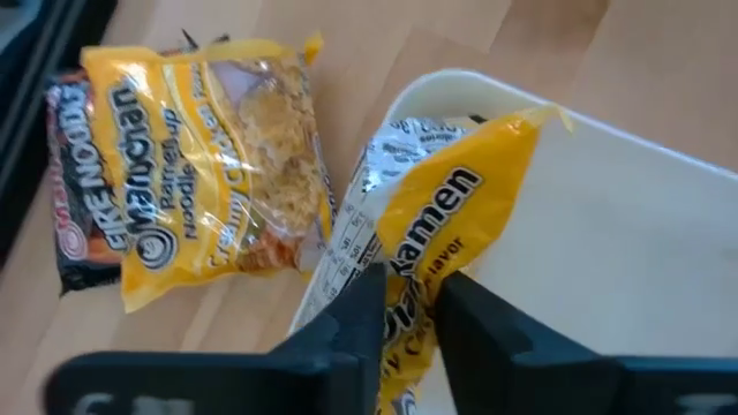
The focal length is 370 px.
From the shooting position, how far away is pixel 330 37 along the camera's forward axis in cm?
22.6

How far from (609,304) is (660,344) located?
3.0cm

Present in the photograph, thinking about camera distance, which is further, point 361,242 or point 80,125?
point 80,125

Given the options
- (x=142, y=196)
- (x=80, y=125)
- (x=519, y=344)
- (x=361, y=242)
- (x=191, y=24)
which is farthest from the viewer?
(x=191, y=24)

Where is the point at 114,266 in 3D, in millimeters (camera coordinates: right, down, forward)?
(-149, 32, 214)

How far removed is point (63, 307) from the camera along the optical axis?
248 millimetres

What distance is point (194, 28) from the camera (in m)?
0.241

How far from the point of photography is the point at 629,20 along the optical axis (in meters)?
0.197

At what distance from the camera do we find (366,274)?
0.095 m

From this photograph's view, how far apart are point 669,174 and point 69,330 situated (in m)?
0.373

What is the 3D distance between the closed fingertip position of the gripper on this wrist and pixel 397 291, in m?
0.014

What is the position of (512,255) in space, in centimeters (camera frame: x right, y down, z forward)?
(7.6, 2.4, 20.3)

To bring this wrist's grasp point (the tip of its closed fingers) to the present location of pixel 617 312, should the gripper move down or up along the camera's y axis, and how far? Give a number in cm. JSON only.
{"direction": "down", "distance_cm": 3.4}

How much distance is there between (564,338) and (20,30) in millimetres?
339

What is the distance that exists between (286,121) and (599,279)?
0.602 feet

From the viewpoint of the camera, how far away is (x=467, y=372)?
0.075m

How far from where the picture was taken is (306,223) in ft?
0.634

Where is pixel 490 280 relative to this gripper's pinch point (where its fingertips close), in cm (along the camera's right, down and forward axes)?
(5.5, 1.9, 9.5)

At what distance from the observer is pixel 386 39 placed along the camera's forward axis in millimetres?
220

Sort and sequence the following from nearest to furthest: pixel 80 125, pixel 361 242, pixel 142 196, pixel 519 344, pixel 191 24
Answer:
1. pixel 519 344
2. pixel 361 242
3. pixel 142 196
4. pixel 80 125
5. pixel 191 24

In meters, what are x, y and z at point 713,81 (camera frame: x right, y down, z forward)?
(0.175, -0.067, 0.190)

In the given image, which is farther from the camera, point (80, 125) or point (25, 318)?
point (25, 318)

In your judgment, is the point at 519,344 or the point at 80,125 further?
the point at 80,125

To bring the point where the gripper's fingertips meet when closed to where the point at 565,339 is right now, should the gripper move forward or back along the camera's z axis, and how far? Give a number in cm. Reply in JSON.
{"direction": "back", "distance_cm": 4.6}

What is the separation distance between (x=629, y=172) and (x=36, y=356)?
1.261 feet

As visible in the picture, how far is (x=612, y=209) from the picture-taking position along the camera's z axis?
195 mm

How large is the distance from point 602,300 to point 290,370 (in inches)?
8.16
